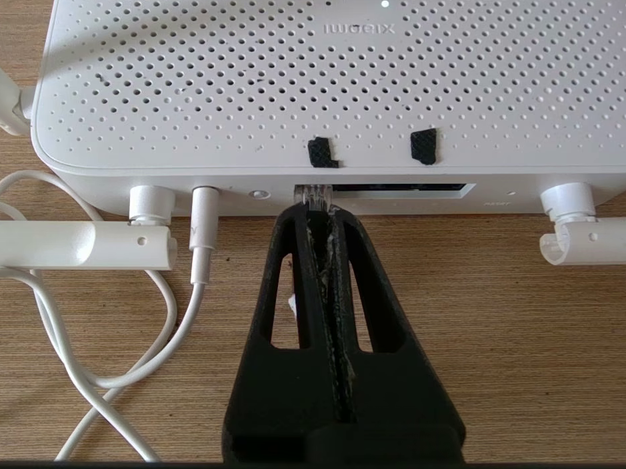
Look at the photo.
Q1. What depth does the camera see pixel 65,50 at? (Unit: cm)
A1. 13.3 cm

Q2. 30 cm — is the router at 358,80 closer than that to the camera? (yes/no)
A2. Yes

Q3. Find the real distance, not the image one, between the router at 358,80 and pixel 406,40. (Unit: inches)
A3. 0.9 in

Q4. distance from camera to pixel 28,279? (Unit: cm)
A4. 12.1 cm

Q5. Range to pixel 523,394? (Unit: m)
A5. 0.145 m

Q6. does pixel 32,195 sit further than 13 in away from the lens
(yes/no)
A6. No

